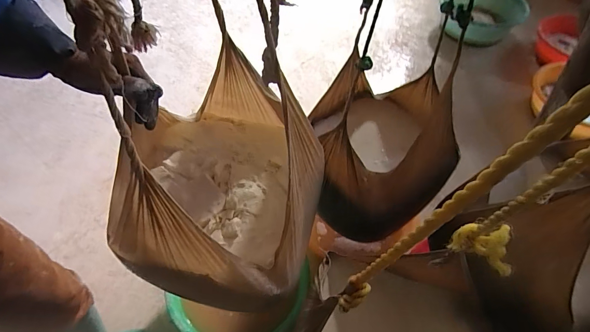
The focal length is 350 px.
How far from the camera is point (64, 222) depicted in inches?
47.60

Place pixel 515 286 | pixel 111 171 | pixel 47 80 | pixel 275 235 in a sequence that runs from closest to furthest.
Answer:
pixel 275 235 → pixel 515 286 → pixel 111 171 → pixel 47 80

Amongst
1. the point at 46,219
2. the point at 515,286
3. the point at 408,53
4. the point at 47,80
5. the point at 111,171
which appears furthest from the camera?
the point at 408,53

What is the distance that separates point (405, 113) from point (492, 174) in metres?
0.720

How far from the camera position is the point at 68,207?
1249 millimetres

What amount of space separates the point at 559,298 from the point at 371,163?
417mm

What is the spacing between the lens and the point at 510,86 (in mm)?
1676

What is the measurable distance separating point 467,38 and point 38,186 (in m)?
2.118

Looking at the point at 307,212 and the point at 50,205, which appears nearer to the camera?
the point at 307,212

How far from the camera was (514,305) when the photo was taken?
548mm

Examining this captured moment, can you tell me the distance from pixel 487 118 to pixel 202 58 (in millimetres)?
1474

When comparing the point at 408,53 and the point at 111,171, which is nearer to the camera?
the point at 111,171

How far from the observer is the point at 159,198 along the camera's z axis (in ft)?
1.241

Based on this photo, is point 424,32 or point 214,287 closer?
point 214,287

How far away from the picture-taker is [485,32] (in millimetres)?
1854

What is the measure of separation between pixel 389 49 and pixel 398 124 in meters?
1.206

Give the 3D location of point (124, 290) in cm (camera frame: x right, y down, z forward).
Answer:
(-53.1, 38.7, 108.8)

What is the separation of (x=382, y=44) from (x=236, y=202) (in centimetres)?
158.1

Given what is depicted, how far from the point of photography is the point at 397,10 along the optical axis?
223.5cm

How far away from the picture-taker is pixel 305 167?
0.516 m

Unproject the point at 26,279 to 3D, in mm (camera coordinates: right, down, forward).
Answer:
(-420, 177, 546)

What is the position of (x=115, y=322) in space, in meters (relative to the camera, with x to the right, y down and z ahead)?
(-0.525, 0.458, 1.019)

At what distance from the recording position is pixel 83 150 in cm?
140.7
